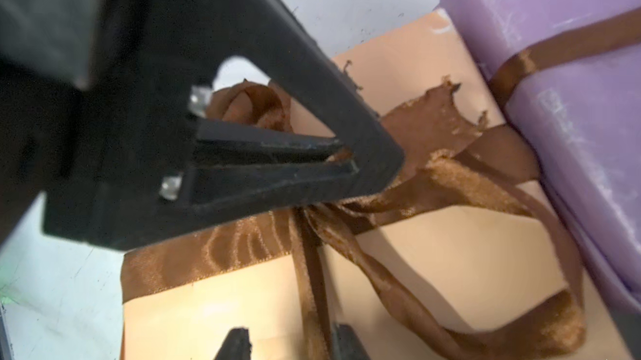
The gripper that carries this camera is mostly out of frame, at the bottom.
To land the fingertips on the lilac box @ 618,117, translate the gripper 9.3 cm to the right, 5.6 cm up and 2.5 cm forward.
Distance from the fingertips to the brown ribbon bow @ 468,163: 7.8 cm.
